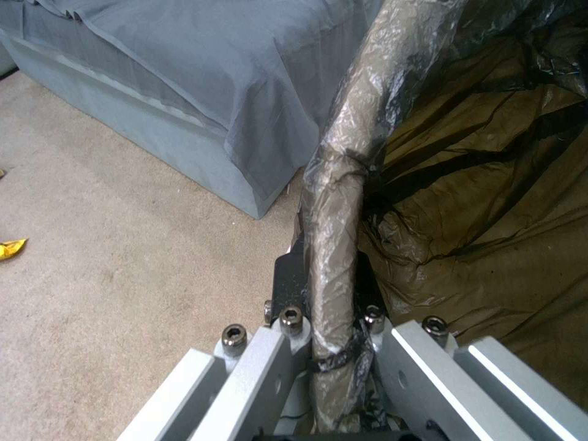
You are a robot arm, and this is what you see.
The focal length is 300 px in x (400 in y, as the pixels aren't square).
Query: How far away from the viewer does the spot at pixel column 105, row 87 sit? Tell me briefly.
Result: 70.0 cm from the camera.
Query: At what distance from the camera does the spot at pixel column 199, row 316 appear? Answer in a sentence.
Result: It's about 50.9 cm away.
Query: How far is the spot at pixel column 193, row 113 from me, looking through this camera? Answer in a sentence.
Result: It's roughly 49.5 cm from the lens.
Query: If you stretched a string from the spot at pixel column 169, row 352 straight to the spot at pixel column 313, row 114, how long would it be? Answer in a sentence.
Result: The distance is about 39.3 cm.
